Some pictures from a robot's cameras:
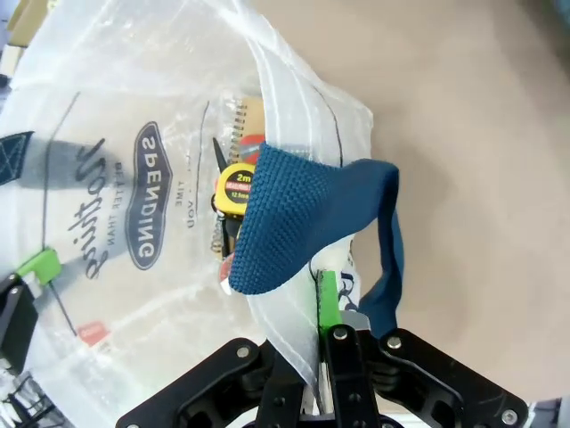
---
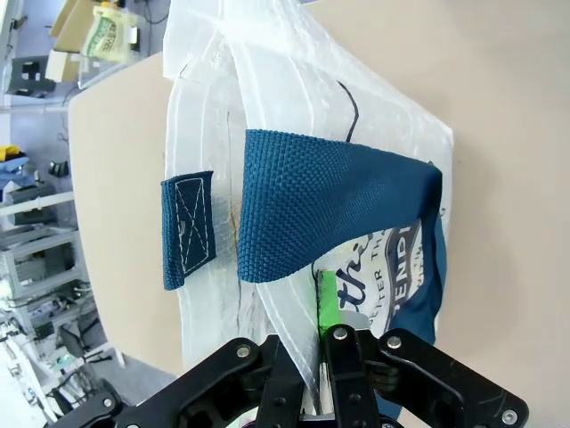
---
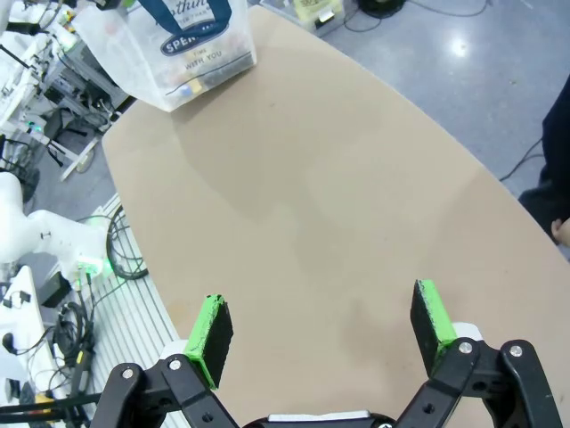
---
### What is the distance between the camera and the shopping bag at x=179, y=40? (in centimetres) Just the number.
54.3

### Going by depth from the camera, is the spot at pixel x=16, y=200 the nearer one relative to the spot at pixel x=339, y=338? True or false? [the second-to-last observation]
False.

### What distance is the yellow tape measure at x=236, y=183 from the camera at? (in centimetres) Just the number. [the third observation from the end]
33.6

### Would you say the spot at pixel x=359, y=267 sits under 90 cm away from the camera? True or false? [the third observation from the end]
True.

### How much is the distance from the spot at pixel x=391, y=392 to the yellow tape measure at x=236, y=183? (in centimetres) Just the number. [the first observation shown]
27.4

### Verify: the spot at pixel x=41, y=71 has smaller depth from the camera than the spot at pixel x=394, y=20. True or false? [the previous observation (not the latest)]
False.

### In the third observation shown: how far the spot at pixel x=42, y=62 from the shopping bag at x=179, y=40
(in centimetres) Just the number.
225.6

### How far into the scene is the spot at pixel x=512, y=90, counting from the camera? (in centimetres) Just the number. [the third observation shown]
135.1

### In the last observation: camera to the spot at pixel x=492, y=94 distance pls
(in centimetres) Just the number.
138.6

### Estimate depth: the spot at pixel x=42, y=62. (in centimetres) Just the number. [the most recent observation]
177.1

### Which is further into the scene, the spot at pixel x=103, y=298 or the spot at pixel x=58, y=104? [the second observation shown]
spot at pixel x=58, y=104

